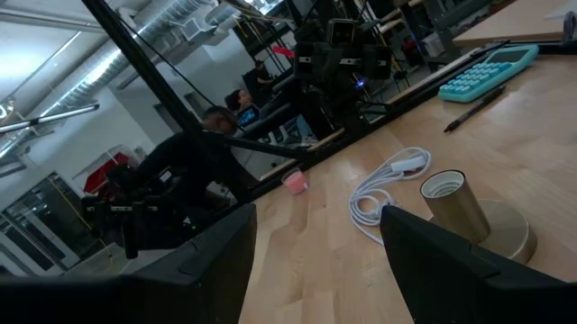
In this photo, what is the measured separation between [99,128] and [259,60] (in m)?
2.82

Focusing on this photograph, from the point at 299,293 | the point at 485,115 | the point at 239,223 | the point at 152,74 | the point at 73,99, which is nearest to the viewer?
the point at 239,223

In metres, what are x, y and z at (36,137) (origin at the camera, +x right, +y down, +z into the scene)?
(-3.972, -0.408, 4.533)

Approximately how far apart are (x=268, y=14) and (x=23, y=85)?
10.896ft

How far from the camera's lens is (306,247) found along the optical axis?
1.547 ft

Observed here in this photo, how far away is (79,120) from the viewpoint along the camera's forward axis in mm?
4649

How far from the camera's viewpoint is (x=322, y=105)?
0.72 metres

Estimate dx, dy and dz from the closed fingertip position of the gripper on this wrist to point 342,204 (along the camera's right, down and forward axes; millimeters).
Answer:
(83, 56, 412)

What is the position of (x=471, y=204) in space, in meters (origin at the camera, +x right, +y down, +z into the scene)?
(0.161, 0.037, 0.257)

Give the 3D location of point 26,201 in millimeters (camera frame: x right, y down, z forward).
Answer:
(-4154, 600, 4563)

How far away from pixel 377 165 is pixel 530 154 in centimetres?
25.4

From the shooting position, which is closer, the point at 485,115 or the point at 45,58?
the point at 485,115

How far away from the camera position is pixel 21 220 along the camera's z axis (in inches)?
179.22

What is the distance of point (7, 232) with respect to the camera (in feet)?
14.74

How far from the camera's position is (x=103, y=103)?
467.8 centimetres

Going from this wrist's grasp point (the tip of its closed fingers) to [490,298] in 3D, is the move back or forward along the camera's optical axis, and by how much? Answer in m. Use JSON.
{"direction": "back", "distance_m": 0.055}

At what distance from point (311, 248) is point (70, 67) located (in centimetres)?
480.9

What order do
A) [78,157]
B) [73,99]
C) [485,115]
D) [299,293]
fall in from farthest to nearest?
[78,157], [73,99], [485,115], [299,293]

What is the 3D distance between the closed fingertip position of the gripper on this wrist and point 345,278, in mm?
283

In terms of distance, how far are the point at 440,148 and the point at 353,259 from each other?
0.25 meters

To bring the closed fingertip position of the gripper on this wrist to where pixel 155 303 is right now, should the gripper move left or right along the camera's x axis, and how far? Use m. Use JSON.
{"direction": "left", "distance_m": 0.030}

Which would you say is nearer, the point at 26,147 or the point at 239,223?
the point at 239,223

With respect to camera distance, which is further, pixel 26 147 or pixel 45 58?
pixel 26 147

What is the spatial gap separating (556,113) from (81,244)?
599.3cm

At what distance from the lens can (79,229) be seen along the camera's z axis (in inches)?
187.60

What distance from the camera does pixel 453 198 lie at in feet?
0.83

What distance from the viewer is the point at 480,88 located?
0.55m
